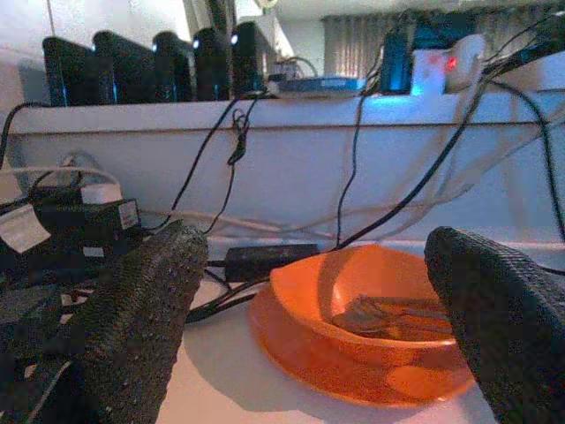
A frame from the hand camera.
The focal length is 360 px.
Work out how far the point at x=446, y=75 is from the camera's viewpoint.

49.0 cm

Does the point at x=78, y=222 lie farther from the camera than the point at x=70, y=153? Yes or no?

No

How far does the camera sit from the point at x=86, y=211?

45.6 cm

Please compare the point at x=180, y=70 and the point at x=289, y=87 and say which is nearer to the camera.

The point at x=289, y=87

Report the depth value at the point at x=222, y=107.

48.9 cm

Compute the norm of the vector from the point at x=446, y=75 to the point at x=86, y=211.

51.7 cm

